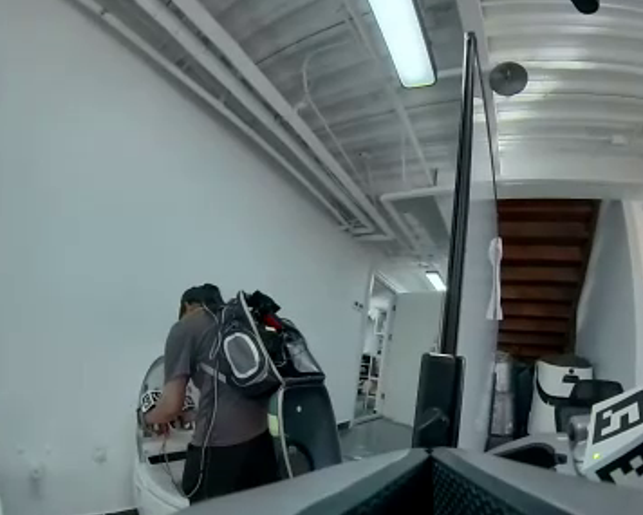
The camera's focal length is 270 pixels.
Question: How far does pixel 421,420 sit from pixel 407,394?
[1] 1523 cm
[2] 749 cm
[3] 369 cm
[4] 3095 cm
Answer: [3] 369 cm

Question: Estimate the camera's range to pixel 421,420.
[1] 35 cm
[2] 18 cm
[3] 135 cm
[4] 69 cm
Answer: [2] 18 cm

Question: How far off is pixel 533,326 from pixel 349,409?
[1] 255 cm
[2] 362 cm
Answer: [1] 255 cm

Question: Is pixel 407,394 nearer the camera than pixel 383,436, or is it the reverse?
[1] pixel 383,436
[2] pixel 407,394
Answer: [1] pixel 383,436

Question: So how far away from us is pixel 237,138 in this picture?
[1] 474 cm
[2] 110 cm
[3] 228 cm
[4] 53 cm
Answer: [3] 228 cm

